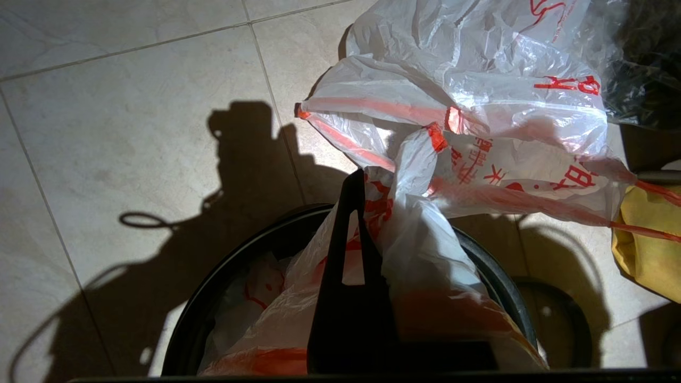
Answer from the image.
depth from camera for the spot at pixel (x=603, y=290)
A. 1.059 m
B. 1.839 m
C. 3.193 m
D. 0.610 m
D
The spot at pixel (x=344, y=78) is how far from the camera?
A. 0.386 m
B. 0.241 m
A
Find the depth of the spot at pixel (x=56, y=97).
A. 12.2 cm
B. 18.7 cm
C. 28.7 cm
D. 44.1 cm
D
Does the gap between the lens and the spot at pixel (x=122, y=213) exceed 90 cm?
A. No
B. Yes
A
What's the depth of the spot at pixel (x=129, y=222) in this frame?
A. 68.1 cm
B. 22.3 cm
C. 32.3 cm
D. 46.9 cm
D
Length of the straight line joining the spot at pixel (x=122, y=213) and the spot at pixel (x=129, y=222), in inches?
0.6 in
